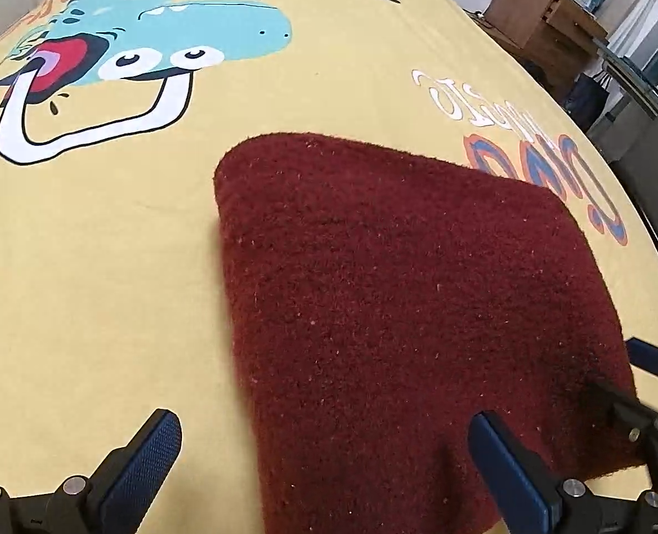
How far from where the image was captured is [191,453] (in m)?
0.157

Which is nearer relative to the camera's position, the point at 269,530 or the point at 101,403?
the point at 269,530

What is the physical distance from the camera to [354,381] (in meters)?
0.130

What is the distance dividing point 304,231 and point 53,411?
18.5 cm

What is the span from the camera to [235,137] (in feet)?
0.893

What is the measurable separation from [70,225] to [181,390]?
0.154 m

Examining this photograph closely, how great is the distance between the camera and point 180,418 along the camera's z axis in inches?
6.50

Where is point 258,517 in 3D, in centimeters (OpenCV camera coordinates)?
(-3.8, 13.3, 14.6)

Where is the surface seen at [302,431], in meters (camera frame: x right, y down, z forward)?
(-0.010, 0.063, 0.121)

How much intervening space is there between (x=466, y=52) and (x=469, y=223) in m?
0.643

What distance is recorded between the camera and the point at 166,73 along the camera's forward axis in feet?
1.019

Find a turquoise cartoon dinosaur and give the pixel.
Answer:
[186, 31]

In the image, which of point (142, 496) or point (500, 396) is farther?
point (500, 396)

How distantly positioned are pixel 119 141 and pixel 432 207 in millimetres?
261

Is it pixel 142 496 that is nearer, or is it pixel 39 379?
pixel 142 496

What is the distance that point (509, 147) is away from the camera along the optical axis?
1.240ft

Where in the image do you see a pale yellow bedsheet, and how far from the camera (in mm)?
(40, 300), 172 mm

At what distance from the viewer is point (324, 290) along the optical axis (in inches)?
5.71

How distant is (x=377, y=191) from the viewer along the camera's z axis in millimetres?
172
